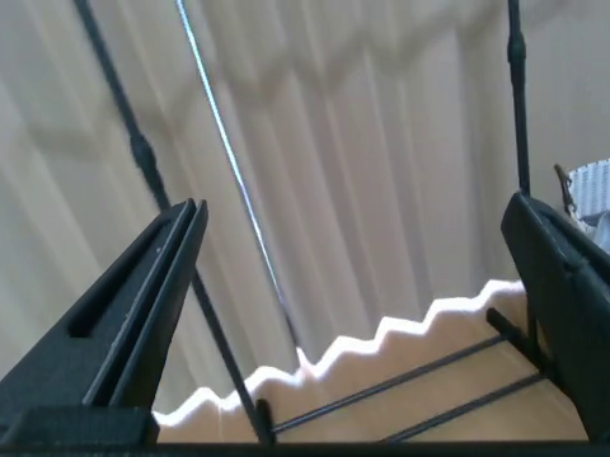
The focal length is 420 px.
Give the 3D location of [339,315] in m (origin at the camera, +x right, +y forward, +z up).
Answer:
(0.104, 1.263, -0.262)

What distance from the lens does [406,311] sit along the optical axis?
50.99 inches

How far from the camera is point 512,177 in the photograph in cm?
117.4

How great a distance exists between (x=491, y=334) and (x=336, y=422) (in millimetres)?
515

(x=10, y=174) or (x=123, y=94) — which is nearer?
(x=123, y=94)

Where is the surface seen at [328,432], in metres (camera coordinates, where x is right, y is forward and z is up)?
(0.059, 1.071, -0.524)

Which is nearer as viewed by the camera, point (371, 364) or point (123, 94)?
point (123, 94)

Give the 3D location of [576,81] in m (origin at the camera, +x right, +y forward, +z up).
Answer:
(0.750, 1.121, 0.407)

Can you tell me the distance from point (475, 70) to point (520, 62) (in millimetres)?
277

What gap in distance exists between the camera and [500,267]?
130.8 cm

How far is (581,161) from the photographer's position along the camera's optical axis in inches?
48.23

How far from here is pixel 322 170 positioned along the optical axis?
1.047 m

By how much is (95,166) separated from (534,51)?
1117 millimetres

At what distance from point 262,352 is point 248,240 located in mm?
383

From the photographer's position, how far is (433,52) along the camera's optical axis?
0.999 m

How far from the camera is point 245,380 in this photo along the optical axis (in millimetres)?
1268

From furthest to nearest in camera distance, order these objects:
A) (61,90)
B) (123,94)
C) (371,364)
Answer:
(371,364) > (61,90) > (123,94)

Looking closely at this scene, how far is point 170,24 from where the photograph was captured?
0.853 meters

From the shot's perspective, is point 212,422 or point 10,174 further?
point 212,422

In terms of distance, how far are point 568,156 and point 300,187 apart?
0.813 metres

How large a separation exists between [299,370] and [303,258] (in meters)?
0.363

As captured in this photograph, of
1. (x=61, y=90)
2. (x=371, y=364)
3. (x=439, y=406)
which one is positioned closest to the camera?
(x=61, y=90)

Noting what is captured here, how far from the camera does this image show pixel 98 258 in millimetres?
1019
